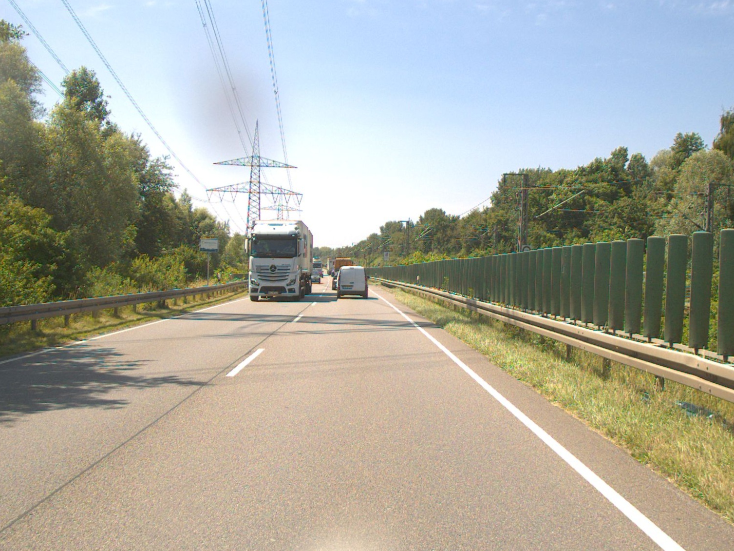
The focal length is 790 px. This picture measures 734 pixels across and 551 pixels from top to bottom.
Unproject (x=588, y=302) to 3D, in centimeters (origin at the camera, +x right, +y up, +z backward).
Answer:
(350, -40, -1239)

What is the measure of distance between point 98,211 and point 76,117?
204 inches

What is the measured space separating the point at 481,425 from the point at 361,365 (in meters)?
5.01

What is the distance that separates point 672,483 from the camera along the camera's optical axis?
5851 millimetres

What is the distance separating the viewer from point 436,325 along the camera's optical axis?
22.7 metres

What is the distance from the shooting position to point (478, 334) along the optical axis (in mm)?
17751

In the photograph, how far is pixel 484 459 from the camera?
6.57m

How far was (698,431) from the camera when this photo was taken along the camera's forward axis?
7253 millimetres

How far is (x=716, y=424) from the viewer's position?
732 centimetres

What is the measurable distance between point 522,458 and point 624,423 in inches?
63.7

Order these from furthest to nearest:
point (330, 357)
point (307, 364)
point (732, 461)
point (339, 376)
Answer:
1. point (330, 357)
2. point (307, 364)
3. point (339, 376)
4. point (732, 461)

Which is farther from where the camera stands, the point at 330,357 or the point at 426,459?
the point at 330,357

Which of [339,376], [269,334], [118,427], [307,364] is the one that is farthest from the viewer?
[269,334]

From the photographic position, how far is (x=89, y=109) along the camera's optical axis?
5046 centimetres

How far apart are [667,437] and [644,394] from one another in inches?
67.2

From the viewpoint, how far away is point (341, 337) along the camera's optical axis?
18289 millimetres

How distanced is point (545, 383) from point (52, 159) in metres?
37.5

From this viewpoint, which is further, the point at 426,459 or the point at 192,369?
the point at 192,369

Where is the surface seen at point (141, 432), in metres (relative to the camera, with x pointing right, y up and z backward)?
(-2.12, -1.40, -7.40)

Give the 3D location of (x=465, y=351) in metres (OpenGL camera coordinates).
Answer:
(1.94, -1.42, -15.49)

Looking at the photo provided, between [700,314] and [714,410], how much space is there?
105 centimetres

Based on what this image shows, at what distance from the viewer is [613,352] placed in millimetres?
10132

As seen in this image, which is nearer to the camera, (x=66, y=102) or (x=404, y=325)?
(x=404, y=325)
